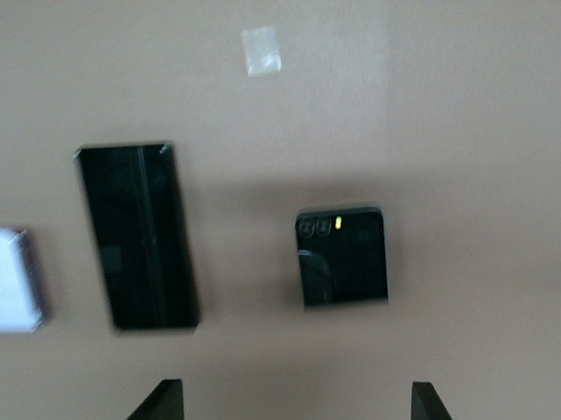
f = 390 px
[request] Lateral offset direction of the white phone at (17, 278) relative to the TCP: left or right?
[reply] Left, no doubt.
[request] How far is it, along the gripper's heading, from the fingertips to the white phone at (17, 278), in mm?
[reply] I'd say 154 mm.
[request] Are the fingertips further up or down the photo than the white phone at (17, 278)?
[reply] The fingertips are further down in the photo.
